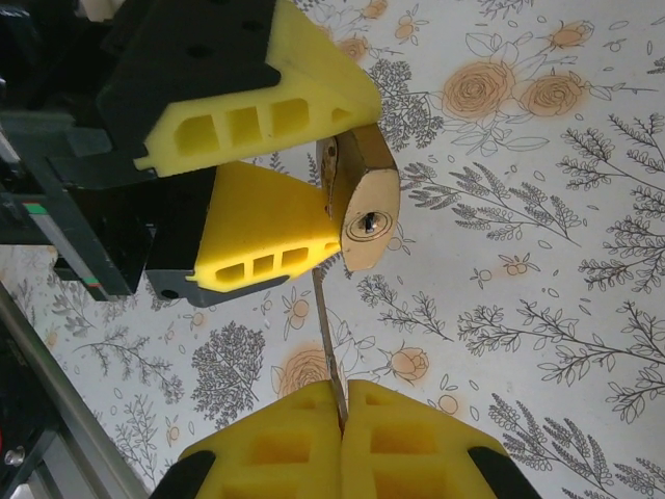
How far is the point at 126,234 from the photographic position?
0.126 metres

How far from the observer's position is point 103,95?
0.270 ft

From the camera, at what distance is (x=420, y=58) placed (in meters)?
0.264

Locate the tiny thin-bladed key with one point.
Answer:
(324,333)

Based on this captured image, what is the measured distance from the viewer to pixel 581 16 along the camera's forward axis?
0.731 ft

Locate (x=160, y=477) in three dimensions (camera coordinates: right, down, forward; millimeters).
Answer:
(-107, 140, 246)

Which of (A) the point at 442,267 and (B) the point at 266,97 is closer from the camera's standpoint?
(B) the point at 266,97

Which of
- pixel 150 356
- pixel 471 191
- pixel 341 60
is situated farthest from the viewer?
pixel 150 356

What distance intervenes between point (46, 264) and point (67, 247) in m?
0.343

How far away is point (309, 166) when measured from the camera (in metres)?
0.276

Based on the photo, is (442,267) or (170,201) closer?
(170,201)

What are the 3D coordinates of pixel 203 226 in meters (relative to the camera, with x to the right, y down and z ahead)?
(-0.047, -0.008, 0.143)

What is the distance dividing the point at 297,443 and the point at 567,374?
0.481ft

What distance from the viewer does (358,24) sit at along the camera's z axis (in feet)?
0.989

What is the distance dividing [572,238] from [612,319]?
0.130ft

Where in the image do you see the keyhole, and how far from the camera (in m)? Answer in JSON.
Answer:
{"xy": [369, 220], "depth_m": 0.122}

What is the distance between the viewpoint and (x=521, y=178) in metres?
0.208

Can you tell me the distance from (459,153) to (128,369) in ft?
0.878

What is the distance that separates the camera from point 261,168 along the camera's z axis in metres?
0.163
